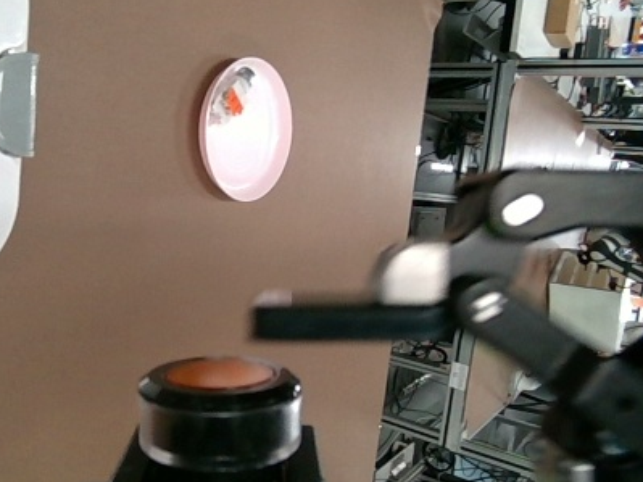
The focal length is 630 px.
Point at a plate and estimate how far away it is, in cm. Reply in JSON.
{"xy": [245, 110], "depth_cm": 79.9}
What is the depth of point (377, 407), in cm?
135.6
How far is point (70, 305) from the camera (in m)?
0.64
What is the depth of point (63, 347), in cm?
63.6
